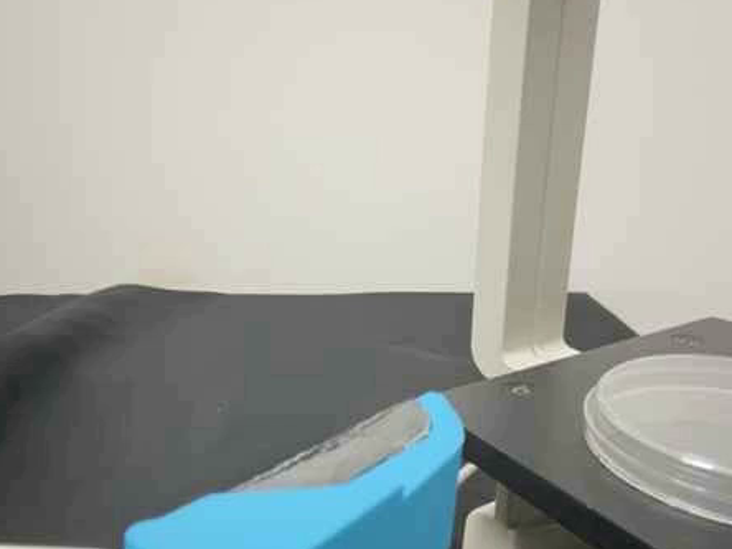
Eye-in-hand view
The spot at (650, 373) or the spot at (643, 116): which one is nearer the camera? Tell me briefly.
The spot at (650, 373), I think.
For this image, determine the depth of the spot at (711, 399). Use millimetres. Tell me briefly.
About 238 mm from the camera.
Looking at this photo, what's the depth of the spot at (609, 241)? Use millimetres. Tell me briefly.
Roughly 798 mm.
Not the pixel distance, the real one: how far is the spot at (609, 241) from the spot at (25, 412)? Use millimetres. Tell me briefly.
Roughly 604 mm in a straight line.
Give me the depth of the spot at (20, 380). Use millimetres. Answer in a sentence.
The spot at (20, 380) sits about 589 mm away.
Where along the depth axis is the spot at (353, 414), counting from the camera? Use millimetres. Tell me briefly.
566 mm or so.
